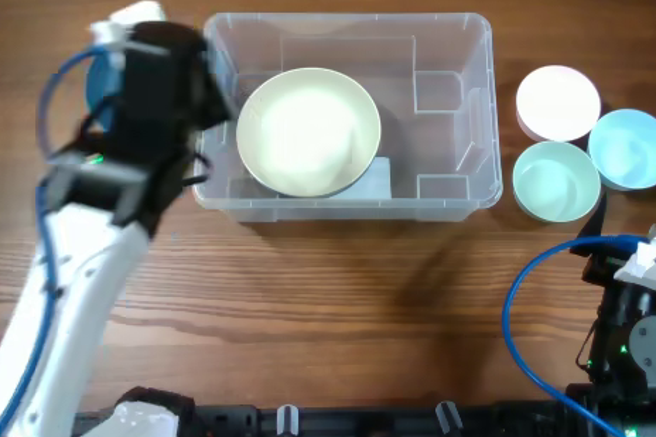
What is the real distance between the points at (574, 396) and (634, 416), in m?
0.087
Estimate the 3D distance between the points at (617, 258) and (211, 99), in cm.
45.0
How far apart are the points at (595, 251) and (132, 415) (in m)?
0.506
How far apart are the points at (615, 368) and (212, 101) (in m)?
0.467
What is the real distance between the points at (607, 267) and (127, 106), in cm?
50.1
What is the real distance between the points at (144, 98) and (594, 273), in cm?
50.3
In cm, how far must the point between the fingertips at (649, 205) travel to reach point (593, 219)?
7.8
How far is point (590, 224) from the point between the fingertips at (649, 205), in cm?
8.4
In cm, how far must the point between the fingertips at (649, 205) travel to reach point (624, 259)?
9.3
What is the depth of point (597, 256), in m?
0.687
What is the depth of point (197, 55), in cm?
50.8
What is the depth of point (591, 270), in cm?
70.4
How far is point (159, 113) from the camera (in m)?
0.491
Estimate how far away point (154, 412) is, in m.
0.656
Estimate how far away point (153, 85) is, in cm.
48.2
